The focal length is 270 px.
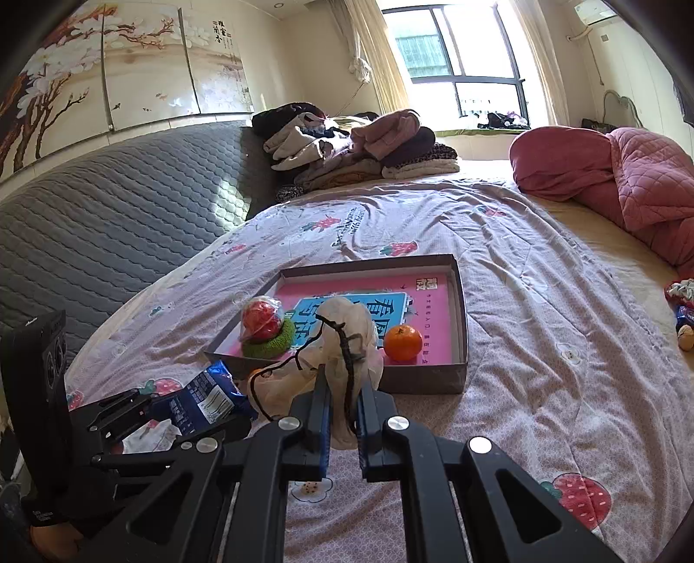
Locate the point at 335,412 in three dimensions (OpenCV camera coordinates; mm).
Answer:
(-4, 48, 110)

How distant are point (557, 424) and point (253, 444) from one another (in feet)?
0.728

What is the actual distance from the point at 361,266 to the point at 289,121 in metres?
1.309

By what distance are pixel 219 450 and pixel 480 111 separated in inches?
147.33

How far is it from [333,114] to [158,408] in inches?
116.04

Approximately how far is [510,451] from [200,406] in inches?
8.81

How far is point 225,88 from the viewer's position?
3.993ft

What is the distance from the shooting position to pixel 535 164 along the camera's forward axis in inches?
22.60

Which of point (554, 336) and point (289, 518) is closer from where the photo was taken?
point (289, 518)

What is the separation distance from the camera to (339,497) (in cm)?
15.8

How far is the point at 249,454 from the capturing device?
6.2cm

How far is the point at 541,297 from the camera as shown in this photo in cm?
27.6

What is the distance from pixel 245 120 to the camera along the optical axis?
138.4 centimetres

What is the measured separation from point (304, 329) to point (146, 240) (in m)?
0.767

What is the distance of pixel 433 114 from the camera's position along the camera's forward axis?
2497 millimetres

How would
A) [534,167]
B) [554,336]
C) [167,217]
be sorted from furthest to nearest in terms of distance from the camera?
[167,217], [534,167], [554,336]

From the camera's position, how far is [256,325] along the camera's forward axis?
29.5 cm

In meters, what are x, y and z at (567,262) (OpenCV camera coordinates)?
(0.352, -0.064, 0.309)

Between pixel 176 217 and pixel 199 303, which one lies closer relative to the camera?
pixel 199 303

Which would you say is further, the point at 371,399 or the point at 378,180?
the point at 378,180

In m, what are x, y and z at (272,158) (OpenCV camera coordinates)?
(-0.414, -0.834, 1.335)

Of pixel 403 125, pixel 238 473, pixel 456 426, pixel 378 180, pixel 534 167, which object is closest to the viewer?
pixel 238 473

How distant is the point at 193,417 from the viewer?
0.471 feet
